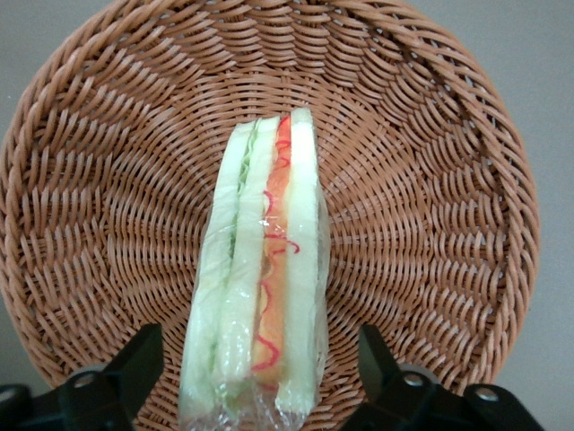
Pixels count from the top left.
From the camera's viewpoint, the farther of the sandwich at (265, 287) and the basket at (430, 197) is the basket.
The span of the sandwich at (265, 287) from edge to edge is 5.3 cm.
